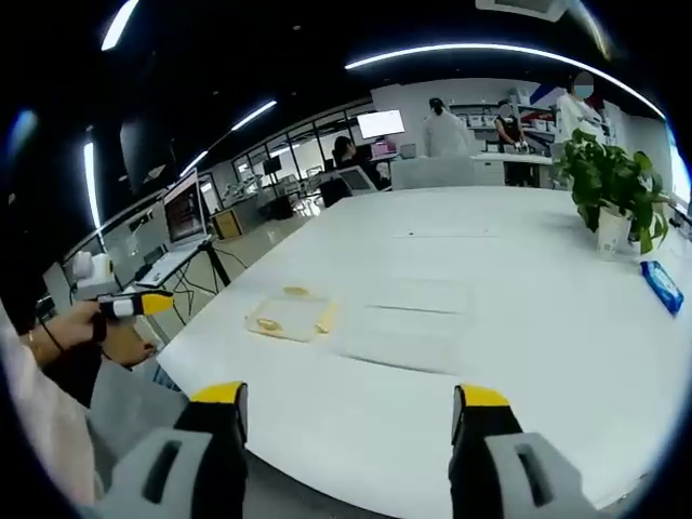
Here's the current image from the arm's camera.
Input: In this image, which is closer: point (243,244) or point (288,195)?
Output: point (243,244)
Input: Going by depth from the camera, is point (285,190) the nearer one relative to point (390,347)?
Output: no
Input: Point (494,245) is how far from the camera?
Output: approximately 0.44 m
